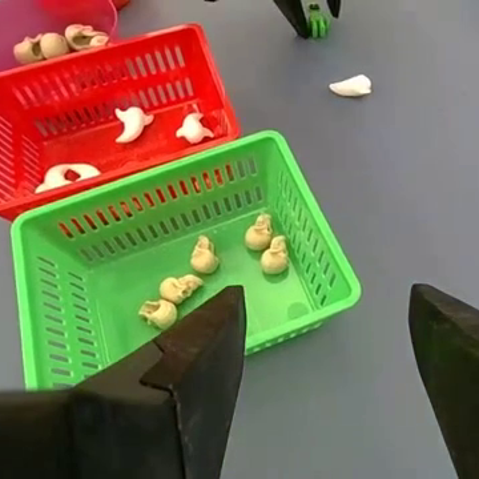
Carrying the pink bowl @ 12,20 to the green basket @ 104,241 means a horizontal move to the right in the frame.
Vertical direction in the photo, the green basket @ 104,241 to the pink bowl @ 12,20: up.
